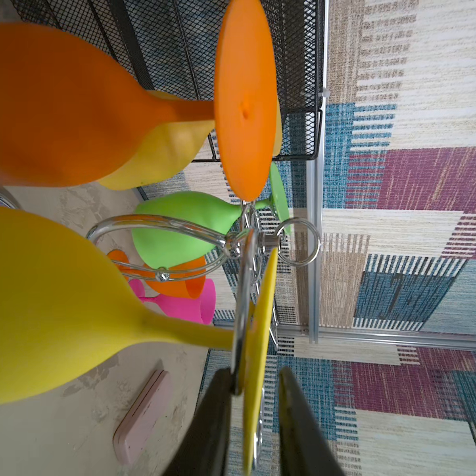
how should u move the fingers to reach the rack located at 159,38 (side, height, depth)
I need it in inches.
About 5.2 in to the left, 5.7 in up and 14.9 in forward.
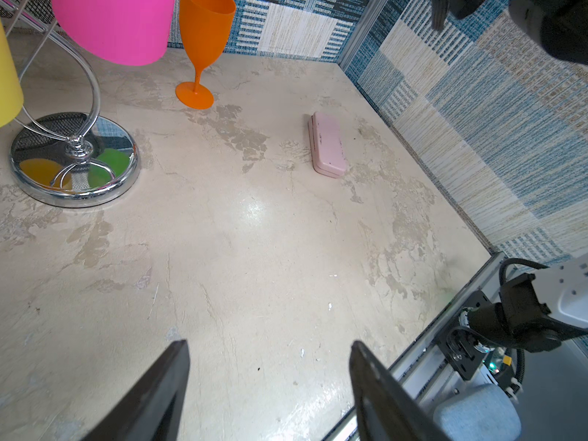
how should u move the fingers to reach the orange flute located at 206,17 (side, height, depth)
I need it in inches.
About 3.5 in to the left, 6.5 in up and 14.6 in forward.
